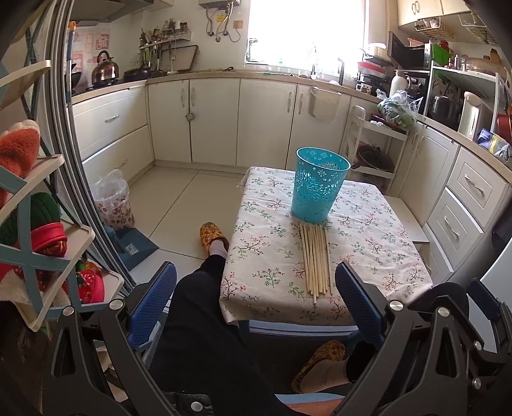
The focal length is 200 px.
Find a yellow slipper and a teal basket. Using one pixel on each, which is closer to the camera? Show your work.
Yellow slipper: pixel (208, 233), depth ≈ 94.7 cm
Teal basket: pixel (320, 171), depth ≈ 39.1 cm
Depths: 39.1 < 94.7
Closer to the camera: teal basket
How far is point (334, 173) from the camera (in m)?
0.39
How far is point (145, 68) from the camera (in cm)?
113.1
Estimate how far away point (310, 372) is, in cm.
42.2
